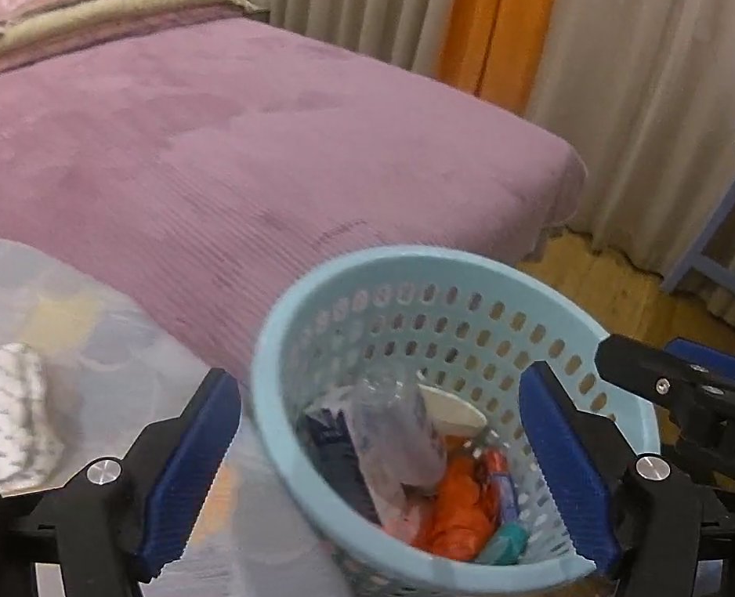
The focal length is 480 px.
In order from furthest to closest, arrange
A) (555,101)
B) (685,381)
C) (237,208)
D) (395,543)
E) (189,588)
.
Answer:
(555,101)
(237,208)
(395,543)
(189,588)
(685,381)

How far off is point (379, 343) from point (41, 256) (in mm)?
278

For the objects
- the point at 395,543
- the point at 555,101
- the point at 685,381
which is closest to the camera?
the point at 685,381

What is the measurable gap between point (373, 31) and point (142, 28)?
3.217 feet

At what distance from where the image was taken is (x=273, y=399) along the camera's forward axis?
0.803ft

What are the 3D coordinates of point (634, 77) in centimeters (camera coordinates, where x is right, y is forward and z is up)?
(88.3, 129.7, 71.0)

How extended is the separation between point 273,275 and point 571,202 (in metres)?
0.962

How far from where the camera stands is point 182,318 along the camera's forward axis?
51.7 centimetres

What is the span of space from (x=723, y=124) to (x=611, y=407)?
55.36 inches

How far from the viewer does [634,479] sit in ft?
0.232

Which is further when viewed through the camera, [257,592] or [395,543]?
[395,543]

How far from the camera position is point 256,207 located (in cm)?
69.0

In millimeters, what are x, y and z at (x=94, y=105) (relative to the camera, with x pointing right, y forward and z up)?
(-607, 878, 407)

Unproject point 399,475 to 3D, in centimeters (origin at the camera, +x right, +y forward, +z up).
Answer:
(2.6, 38.8, -15.0)

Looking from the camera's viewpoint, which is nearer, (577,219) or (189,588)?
(189,588)

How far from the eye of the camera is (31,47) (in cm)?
104.0

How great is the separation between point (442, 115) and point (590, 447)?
1110 millimetres

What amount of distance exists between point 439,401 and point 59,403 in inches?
13.35

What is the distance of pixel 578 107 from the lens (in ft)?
4.890

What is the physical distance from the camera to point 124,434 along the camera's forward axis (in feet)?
0.690

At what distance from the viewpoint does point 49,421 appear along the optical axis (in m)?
0.194

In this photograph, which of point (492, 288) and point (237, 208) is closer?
point (492, 288)

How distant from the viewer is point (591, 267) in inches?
64.22
